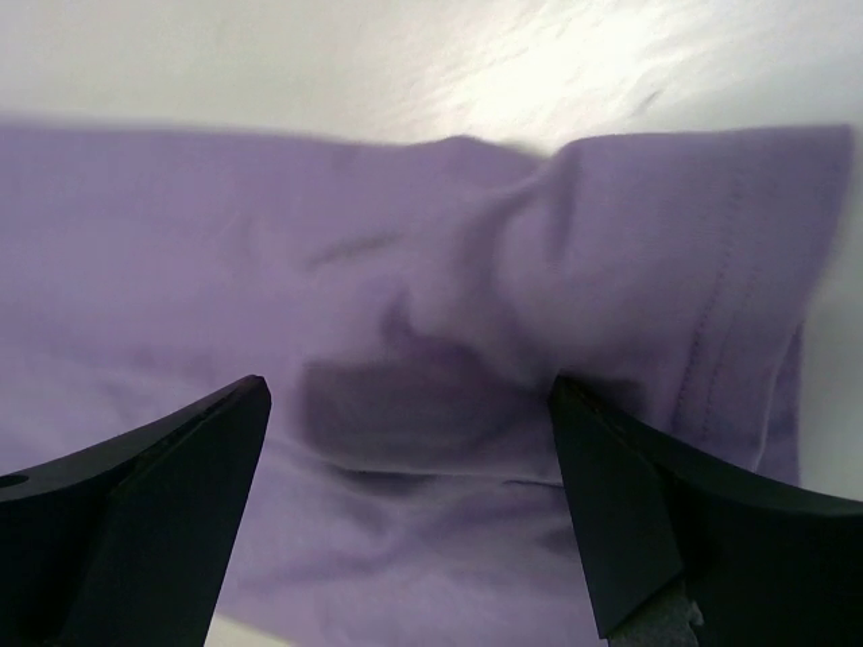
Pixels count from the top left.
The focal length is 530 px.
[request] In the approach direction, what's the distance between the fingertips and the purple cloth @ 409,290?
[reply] about 2.2 cm
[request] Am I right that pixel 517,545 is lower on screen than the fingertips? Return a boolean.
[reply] true
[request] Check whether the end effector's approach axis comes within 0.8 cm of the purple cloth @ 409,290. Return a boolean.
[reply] false
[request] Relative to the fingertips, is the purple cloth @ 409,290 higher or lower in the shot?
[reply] higher
